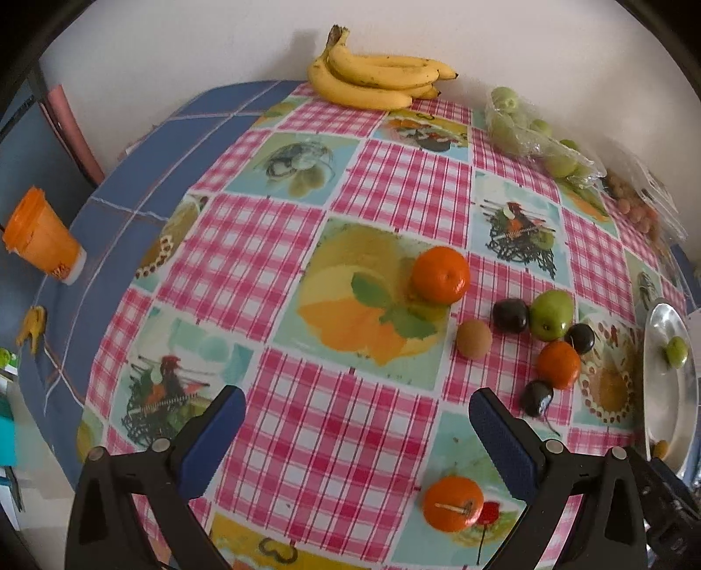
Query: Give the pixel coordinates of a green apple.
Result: (551, 315)
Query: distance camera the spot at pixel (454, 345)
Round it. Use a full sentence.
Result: The photo places the spot at pixel (454, 345) at a depth of 18 centimeters.
